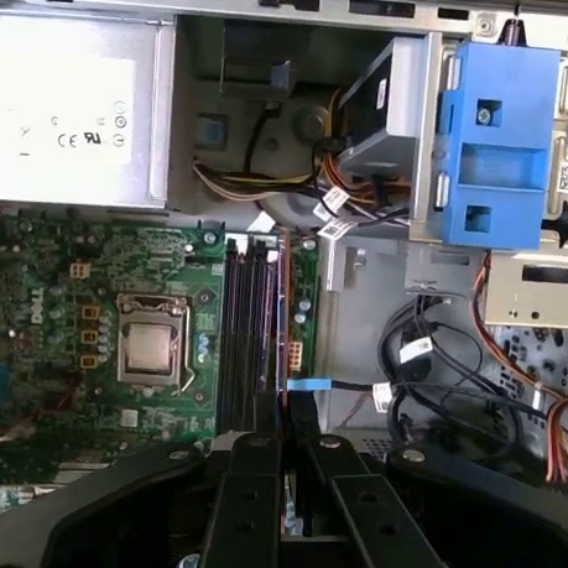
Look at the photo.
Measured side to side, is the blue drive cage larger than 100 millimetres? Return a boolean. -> False
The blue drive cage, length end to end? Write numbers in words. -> Eighty-one millimetres
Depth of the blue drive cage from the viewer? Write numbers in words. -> Two hundred two millimetres
